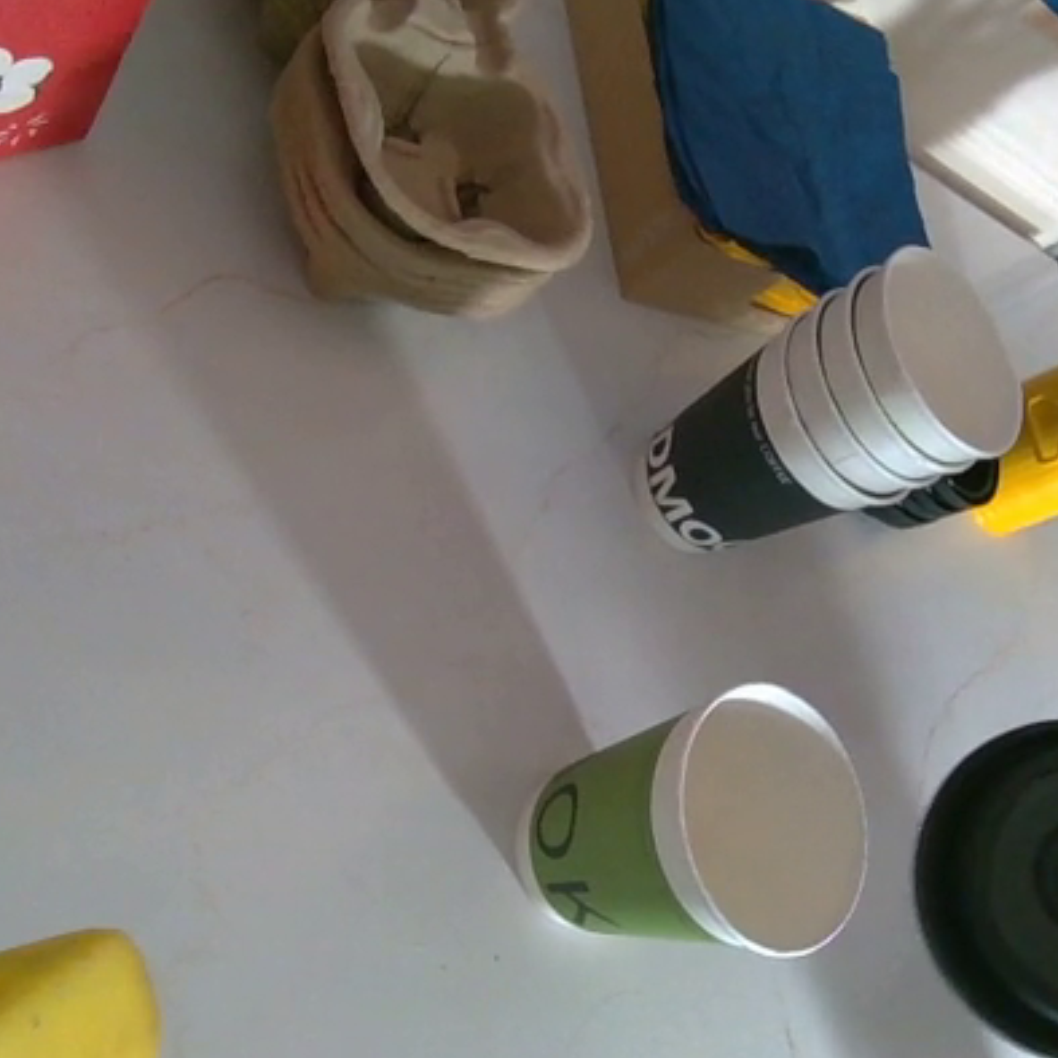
When the lid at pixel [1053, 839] is spotted after the cup during a straight side-to-side glance across the photo, toward which side, right or left, is the glance moving?
(A) right
(B) left
=> (A)
To carry the cup over to the lid, should the arm head toward the right side of the frame?
(A) yes
(B) no
=> (A)
